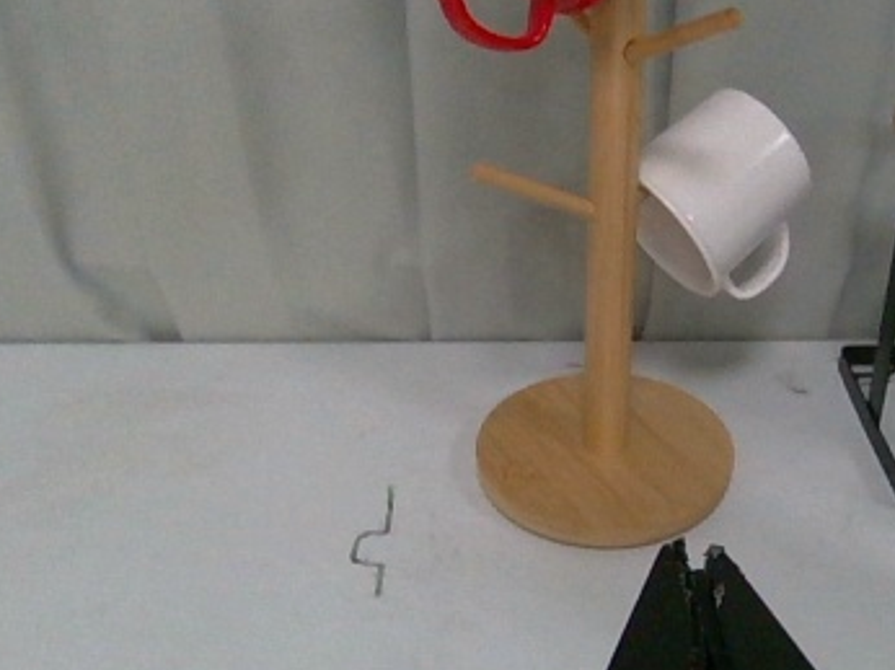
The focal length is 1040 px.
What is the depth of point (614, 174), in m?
0.421
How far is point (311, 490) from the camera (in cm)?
49.5
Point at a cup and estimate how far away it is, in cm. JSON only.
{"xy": [725, 172], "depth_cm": 43.8}
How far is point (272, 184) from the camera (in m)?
0.525
